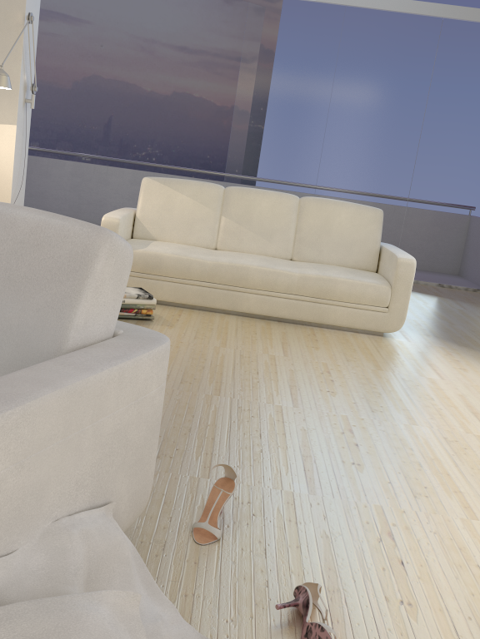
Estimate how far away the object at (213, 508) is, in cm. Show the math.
Opposite edges: (225, 464), (203, 545)
Actual size ~ 24.5 cm
Size in the image = sqrt((225 - 203)**2 + (545 - 464)**2) = 84 px
Focal length ~ 740 px
Depth = focal length * actual size / size in the image = 740 * 24.5 / 84 = 215.8 cm
